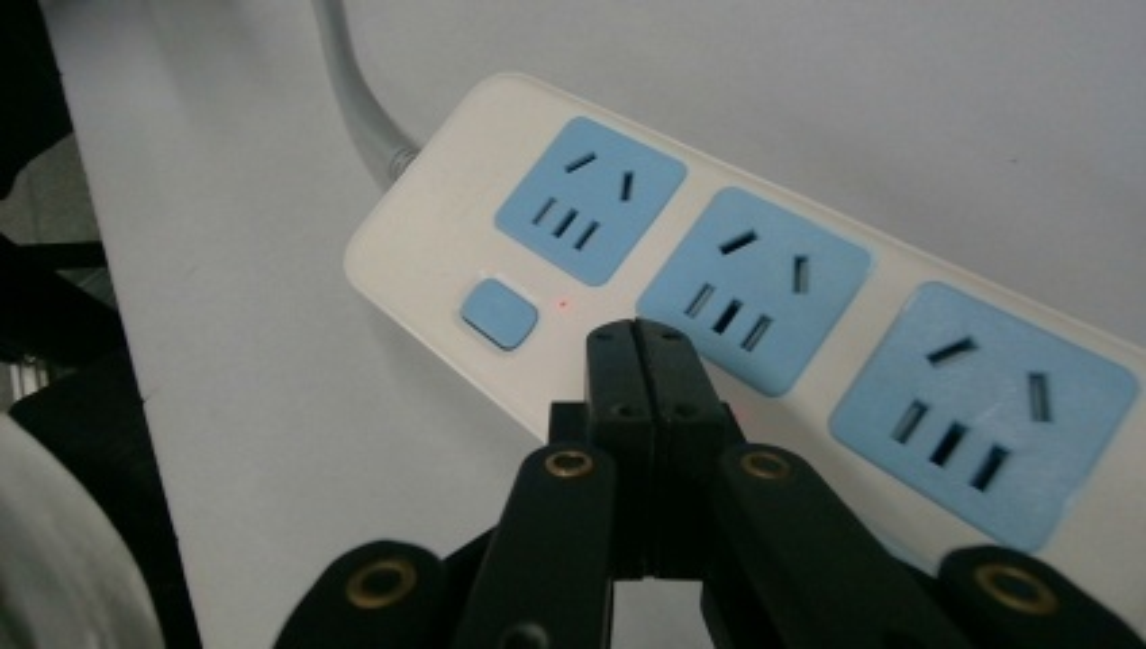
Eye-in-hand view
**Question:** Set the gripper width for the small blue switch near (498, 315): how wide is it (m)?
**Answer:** 0.011 metres

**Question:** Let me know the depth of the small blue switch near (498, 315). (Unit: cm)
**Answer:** 12.9 centimetres

